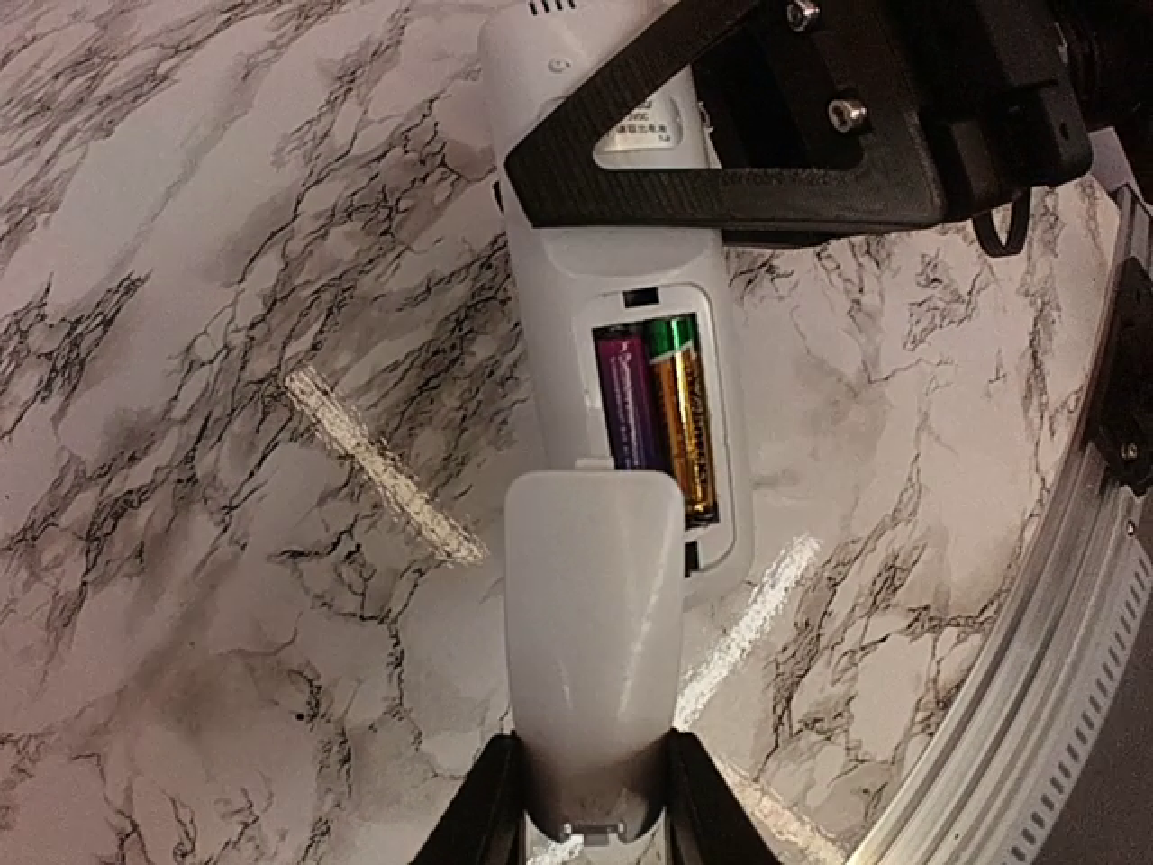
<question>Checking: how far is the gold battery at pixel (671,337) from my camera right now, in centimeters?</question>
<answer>11.8 centimeters</answer>
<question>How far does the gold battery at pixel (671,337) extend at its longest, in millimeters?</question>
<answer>42 millimeters</answer>
